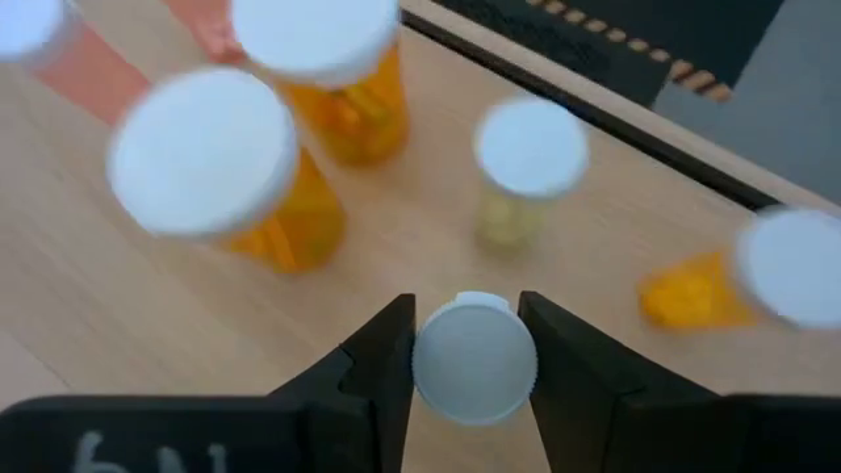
[request] Please say distance from gripper finger tip until the white cap at column 475, row 359. In inches, please. Round it.
[reply] 1
[request] Is 1 in more than the distance from the fingertips to the small pale bottle at column 530, row 143?
[reply] nope
